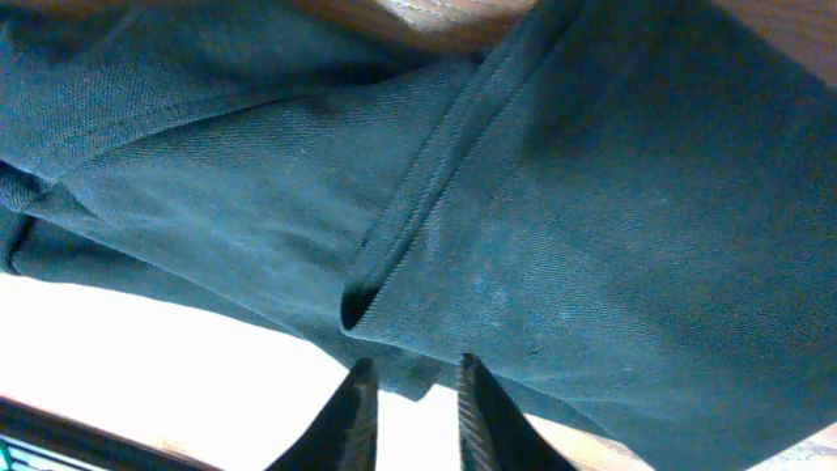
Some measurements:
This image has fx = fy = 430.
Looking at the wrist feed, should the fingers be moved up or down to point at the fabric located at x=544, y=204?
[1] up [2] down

1

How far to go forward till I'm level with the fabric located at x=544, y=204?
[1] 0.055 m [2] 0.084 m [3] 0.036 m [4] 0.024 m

1

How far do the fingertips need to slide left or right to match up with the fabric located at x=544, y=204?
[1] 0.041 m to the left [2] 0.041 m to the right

2

